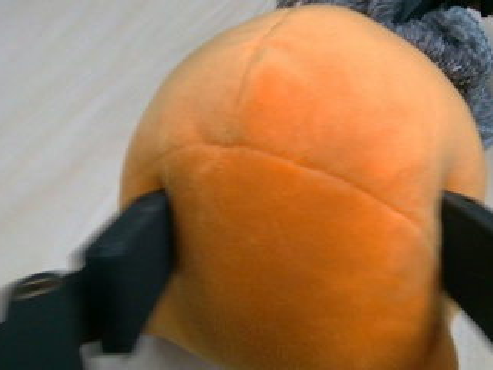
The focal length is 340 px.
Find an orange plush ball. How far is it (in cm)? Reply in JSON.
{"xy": [305, 176], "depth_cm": 7.1}
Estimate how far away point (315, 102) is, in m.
0.07
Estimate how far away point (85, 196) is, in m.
0.17
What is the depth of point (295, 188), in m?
0.07
